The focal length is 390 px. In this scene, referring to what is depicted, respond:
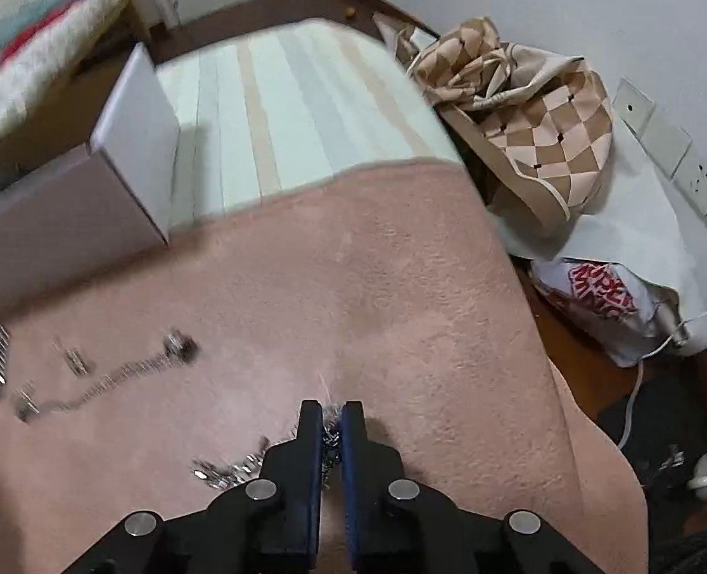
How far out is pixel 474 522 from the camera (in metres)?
0.065

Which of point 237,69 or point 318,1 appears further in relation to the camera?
point 318,1

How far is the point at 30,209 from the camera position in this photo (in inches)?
5.24

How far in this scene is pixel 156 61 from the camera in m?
1.415

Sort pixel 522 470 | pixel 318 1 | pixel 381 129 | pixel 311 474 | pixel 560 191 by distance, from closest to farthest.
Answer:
pixel 311 474
pixel 522 470
pixel 381 129
pixel 560 191
pixel 318 1

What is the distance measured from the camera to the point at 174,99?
269 mm

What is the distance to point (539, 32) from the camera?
63.4 cm

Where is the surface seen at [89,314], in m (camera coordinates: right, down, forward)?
(-0.136, 0.012, 0.168)

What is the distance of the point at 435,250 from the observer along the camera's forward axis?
0.166 m

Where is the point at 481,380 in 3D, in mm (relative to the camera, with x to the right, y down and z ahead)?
(47, 34, 135)

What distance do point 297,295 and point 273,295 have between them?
0.010 metres

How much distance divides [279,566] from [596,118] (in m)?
0.655

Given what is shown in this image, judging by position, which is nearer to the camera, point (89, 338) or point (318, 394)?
point (318, 394)

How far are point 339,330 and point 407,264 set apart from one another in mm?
41

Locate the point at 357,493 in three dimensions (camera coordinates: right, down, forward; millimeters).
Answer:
(1, 43, 73)

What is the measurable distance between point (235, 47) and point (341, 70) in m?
0.131

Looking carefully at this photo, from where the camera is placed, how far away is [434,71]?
549mm

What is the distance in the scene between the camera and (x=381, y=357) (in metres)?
0.143

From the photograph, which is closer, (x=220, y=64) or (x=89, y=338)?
(x=89, y=338)

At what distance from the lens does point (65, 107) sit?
19.4cm

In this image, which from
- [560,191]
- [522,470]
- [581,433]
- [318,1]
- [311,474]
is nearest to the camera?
[311,474]

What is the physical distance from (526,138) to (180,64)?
19.97 inches

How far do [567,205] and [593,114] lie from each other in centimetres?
17.4
